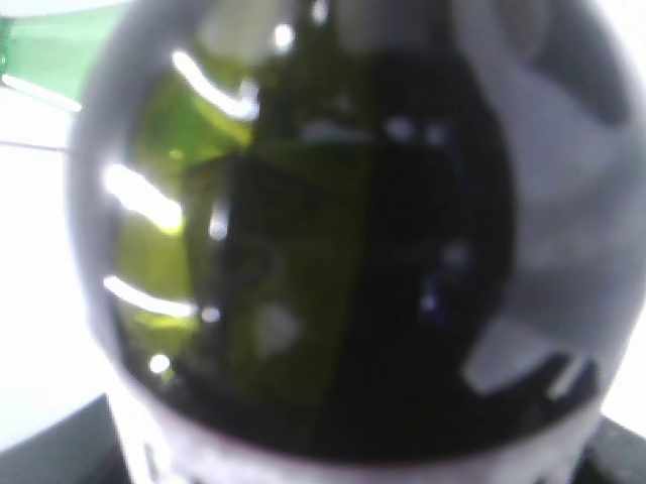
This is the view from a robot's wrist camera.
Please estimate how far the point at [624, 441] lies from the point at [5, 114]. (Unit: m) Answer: 0.404
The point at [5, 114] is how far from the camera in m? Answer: 0.352
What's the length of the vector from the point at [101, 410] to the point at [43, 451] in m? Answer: 0.013
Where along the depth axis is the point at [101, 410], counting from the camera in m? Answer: 0.081
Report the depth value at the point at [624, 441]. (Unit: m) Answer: 0.070
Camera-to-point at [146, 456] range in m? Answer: 0.076
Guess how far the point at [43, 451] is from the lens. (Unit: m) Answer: 0.068
